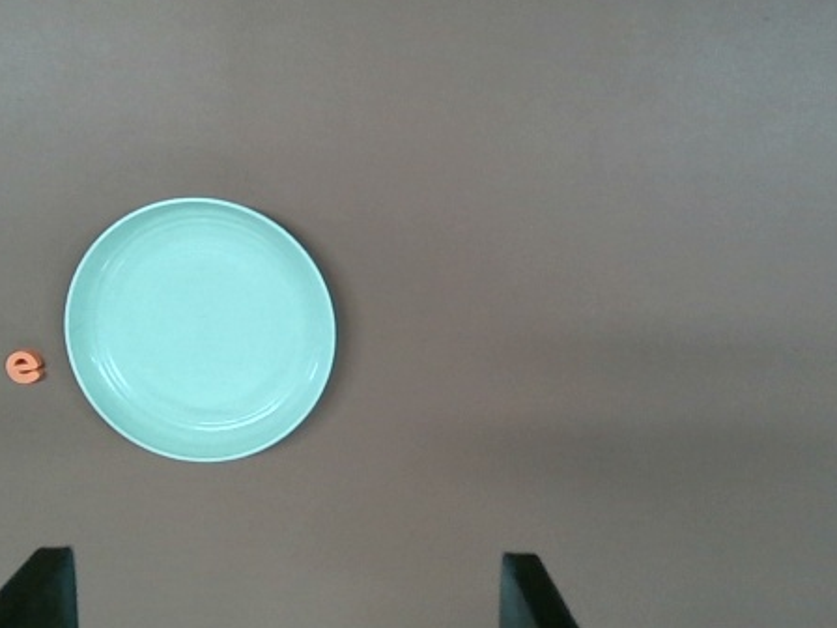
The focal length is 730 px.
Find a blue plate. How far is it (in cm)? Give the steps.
Position in the image: (198, 313)
Endpoints: (66, 329), (335, 329)
Apparent size = 335 - 66 = 269 px
Physical size ≈ 19.8 cm
Distance from the camera = focal length * physical size / apparent size = 730 * 19.8 / 269 = 53.7 cm
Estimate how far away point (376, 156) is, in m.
0.521
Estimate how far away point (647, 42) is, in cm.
50.0
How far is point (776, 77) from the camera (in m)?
0.503
